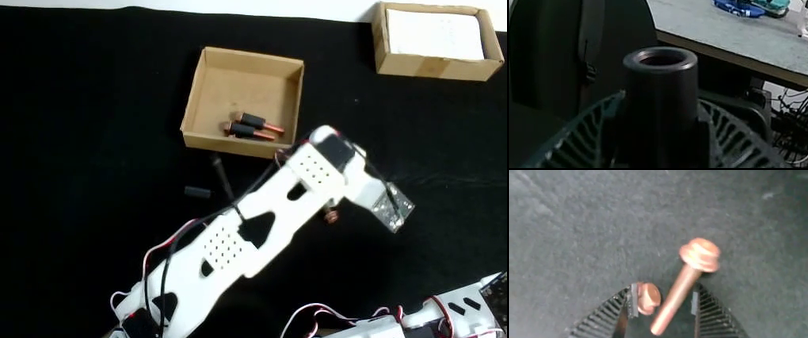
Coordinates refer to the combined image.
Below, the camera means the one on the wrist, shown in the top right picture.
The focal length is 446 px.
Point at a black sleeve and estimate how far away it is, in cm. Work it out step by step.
Position in the image: (660, 140)
Edges: (622, 122), (697, 122)
Apparent span = 697 - 622 = 75 px
True span ≈ 2.0 cm
Distance from the camera = focal length * true span / apparent span = 446 * 2.0 / 75 = 11.9 cm
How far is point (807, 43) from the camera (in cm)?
131.5
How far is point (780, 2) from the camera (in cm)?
172.2
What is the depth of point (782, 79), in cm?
101.7
